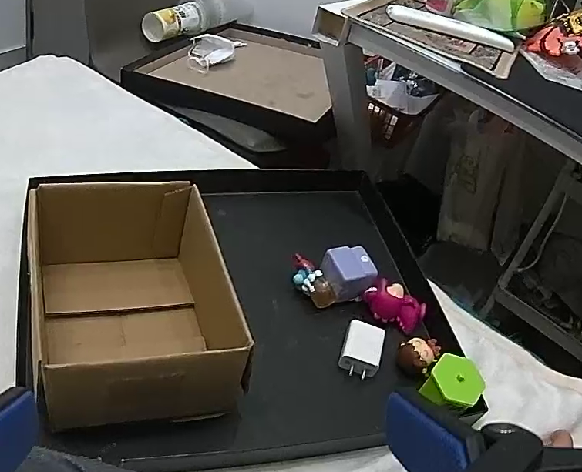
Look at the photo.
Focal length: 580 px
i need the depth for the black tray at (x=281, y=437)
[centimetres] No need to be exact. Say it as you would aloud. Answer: Forty-eight centimetres
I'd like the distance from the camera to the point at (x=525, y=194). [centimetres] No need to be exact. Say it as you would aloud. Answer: Ninety-four centimetres
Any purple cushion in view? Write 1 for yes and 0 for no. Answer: 0
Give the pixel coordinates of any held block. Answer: Not in this picture
